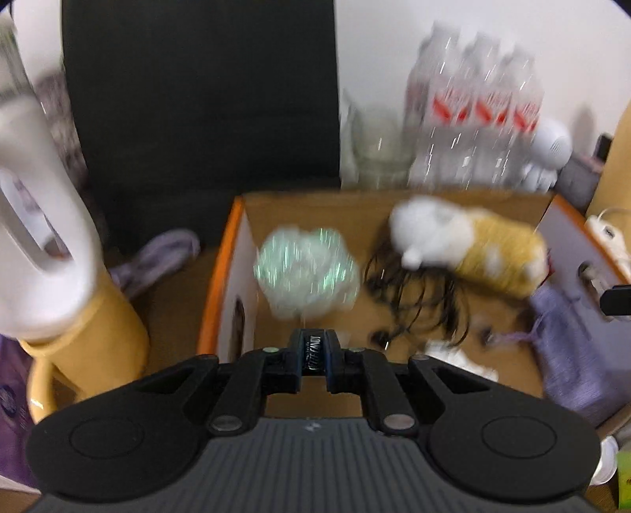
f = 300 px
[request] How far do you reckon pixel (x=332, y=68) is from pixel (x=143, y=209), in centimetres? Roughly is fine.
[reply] ~22 cm
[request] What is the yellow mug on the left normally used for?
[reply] It is normally used for holding drinks such as coffee or tea.
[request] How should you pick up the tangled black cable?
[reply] Grip it gently and lift it slowly so that it doesn't snag on or drag the things around it.
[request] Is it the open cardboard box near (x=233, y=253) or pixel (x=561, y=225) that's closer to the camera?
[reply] The nearer one is the open cardboard box near (x=233, y=253).
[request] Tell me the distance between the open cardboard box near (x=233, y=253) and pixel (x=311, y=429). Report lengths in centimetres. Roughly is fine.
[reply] I'd say 15 cm.
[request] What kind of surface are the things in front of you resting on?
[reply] They are on a brown surface in front of a white wall, with some of them inside an open box.
